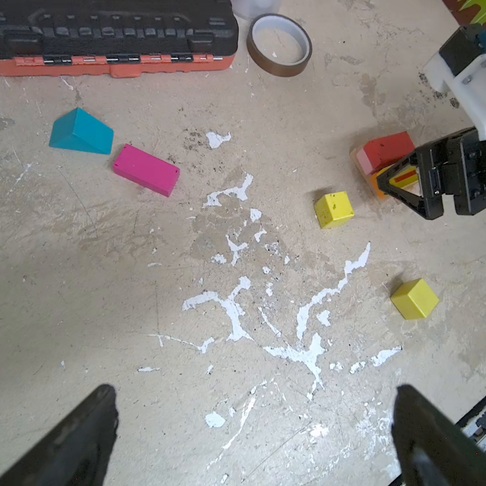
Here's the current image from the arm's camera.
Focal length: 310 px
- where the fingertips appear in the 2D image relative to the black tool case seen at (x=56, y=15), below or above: below
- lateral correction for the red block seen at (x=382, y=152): right
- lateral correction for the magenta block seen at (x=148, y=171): left
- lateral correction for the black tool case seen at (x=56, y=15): left
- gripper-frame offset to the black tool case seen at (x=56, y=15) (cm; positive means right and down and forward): (-18.7, -12.5, 29.5)
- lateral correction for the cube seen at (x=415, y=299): right
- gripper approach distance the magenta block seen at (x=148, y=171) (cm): 25.0
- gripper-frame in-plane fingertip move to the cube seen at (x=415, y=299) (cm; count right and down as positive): (17.8, 12.9)
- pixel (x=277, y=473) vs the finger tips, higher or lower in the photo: lower
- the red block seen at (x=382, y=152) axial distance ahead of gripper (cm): 30.5
